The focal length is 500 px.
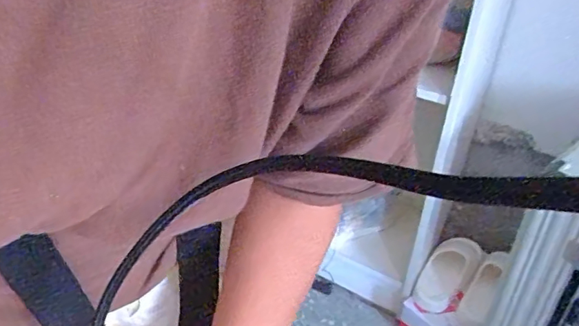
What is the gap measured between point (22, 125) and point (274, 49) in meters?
0.098

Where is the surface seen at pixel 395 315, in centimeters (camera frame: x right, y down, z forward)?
(26.6, 38.3, 125.4)

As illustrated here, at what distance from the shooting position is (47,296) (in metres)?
0.310

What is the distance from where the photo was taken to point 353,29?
0.694ft

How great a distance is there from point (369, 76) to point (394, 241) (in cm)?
111.1

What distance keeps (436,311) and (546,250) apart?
392mm

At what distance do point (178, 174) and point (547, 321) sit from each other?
86.9 cm

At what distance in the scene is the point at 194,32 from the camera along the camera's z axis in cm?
18.3

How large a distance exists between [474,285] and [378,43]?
110.4cm

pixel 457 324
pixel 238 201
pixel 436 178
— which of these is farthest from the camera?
pixel 457 324

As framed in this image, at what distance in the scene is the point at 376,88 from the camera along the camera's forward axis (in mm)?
239

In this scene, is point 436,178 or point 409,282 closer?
point 436,178

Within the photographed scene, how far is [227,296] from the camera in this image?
347 millimetres

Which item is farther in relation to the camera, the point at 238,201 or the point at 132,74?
the point at 238,201

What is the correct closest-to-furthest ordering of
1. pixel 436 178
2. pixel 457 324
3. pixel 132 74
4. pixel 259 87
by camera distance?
1. pixel 436 178
2. pixel 132 74
3. pixel 259 87
4. pixel 457 324

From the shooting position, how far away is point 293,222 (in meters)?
0.324

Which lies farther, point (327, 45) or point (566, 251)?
point (566, 251)

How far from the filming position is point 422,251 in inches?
48.65

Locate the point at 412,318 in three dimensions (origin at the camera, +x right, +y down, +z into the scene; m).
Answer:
(0.299, 0.378, 1.208)

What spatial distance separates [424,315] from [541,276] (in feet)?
1.187

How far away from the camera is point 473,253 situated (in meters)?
1.255

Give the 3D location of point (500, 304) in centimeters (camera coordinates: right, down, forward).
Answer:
(42.5, 28.6, 99.8)

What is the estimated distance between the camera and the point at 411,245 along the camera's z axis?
4.100ft
